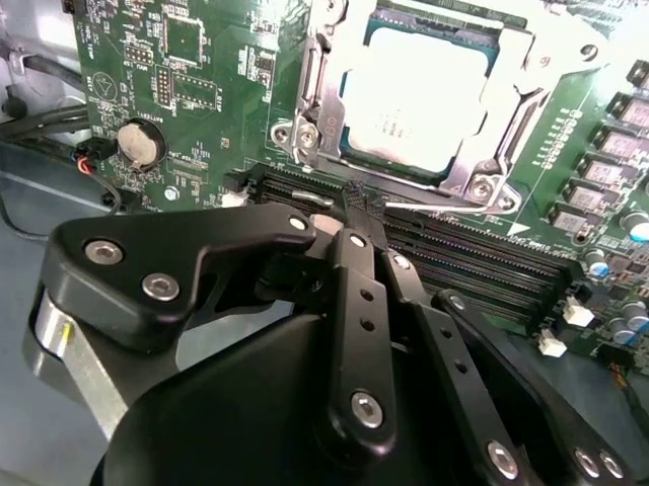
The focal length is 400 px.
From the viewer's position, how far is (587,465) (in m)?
0.075

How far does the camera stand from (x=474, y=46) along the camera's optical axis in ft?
0.412

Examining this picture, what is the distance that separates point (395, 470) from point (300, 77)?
12.9cm

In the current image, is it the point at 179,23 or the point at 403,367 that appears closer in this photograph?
the point at 403,367

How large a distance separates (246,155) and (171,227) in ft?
0.320

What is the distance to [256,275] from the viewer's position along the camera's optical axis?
4.16 inches

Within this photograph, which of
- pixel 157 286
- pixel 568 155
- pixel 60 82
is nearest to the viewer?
pixel 157 286

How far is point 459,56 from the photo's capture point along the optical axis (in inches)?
5.01

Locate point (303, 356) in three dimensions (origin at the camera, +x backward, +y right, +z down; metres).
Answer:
(-0.076, -0.004, 0.022)

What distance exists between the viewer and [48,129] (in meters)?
0.209

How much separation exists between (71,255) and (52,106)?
19.2cm

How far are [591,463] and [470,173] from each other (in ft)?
0.324

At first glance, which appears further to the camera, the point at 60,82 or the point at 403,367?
the point at 60,82

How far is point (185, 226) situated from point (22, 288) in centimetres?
12.0

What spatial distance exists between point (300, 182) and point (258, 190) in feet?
0.061

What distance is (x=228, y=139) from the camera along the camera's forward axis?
175 mm

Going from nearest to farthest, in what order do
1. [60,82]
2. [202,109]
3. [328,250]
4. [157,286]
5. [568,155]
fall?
1. [157,286]
2. [328,250]
3. [568,155]
4. [202,109]
5. [60,82]

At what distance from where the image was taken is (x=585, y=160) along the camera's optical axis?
0.138m

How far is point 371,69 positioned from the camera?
137mm

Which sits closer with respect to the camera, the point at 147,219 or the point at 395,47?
the point at 147,219

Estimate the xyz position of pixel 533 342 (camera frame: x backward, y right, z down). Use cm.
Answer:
(-17.5, 9.2, 4.5)

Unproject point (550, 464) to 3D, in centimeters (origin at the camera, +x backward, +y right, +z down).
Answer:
(-7.7, 4.4, 4.3)

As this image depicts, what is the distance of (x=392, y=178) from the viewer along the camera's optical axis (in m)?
0.157
